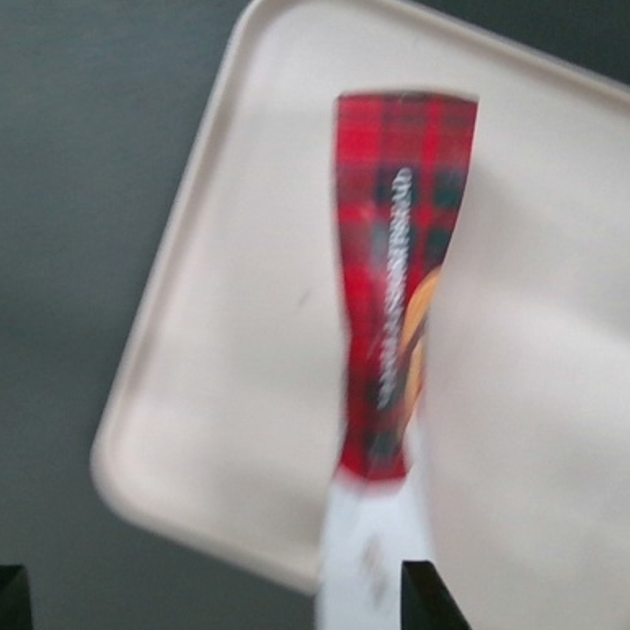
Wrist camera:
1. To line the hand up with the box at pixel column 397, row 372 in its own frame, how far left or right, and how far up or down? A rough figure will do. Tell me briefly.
Shift 7 centimetres to the right and 3 centimetres up.
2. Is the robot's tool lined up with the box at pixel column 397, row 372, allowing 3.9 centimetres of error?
no
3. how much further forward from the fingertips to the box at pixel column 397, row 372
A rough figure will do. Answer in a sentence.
Depth-wise, along the approach, the box at pixel column 397, row 372 lies in front of the fingers by 9 centimetres.
